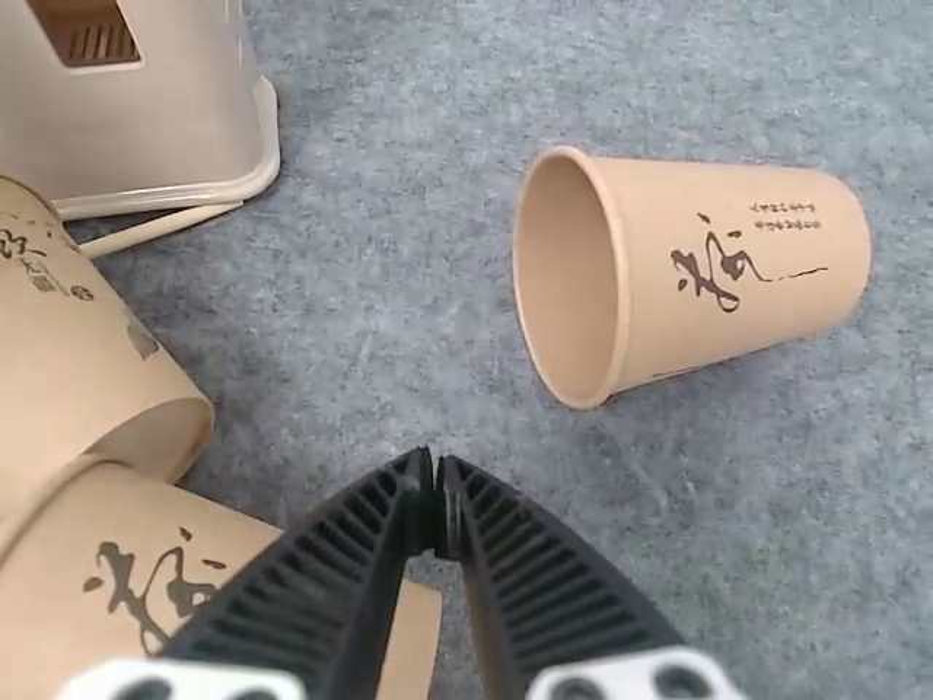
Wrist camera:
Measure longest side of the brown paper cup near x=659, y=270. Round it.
around 0.10 m
